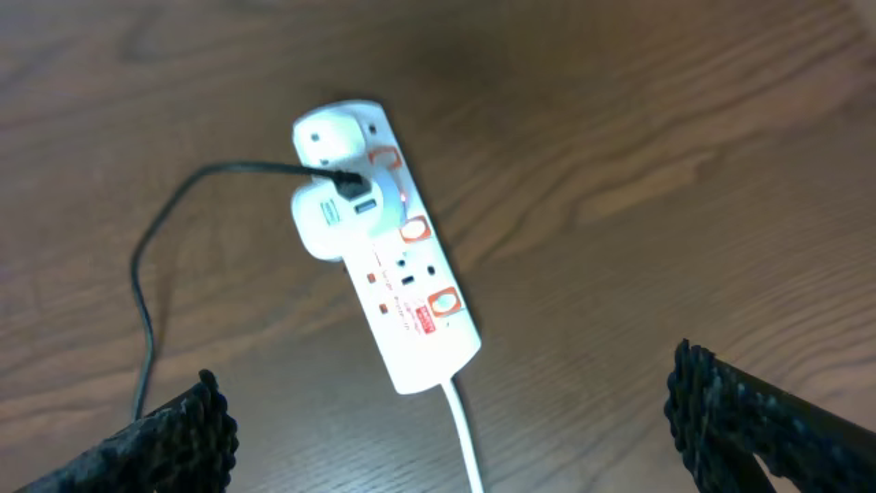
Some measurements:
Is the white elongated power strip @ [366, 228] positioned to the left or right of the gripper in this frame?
left
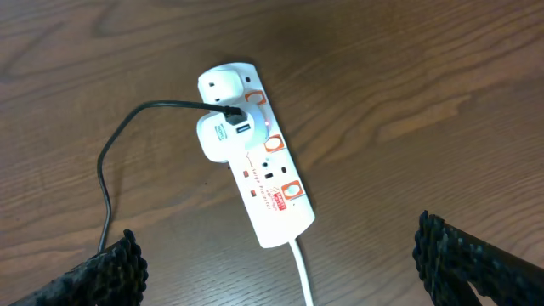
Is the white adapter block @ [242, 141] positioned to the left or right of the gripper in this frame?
left
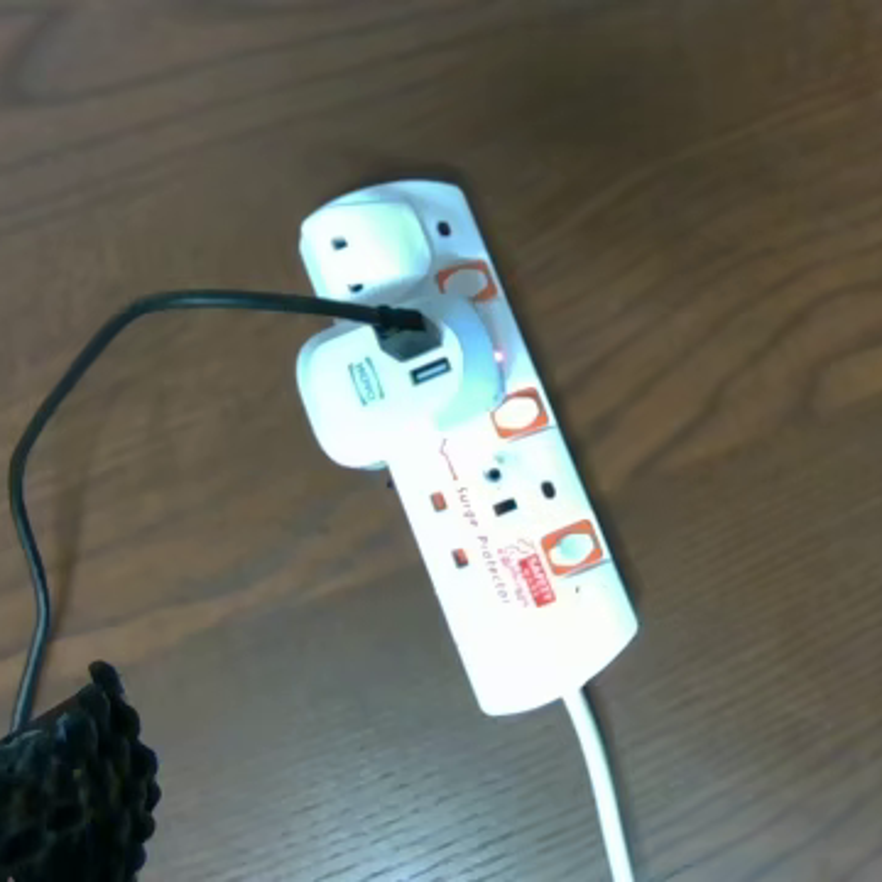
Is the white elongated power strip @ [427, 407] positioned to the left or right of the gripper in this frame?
left
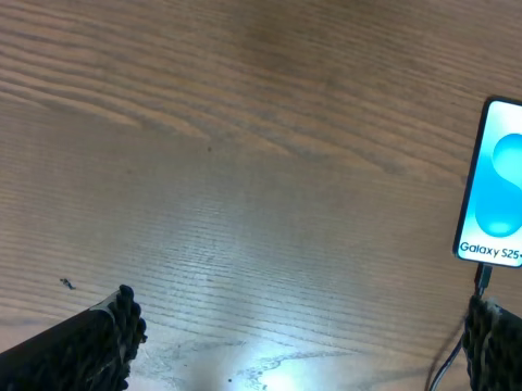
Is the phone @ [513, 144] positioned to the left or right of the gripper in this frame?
right
